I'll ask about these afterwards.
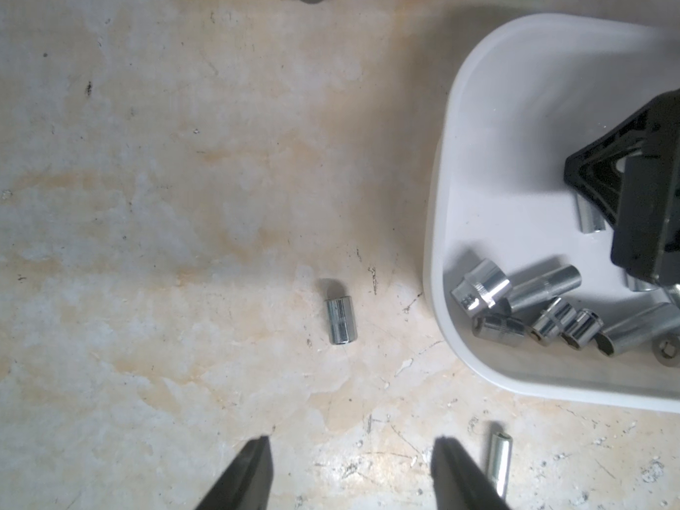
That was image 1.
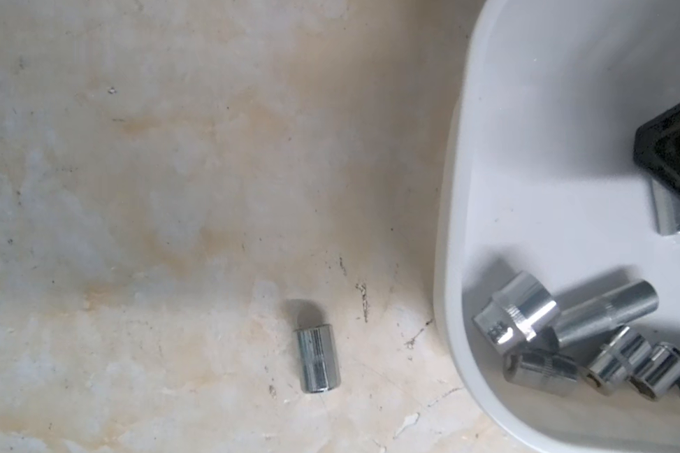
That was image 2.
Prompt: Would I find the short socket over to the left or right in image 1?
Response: Right.

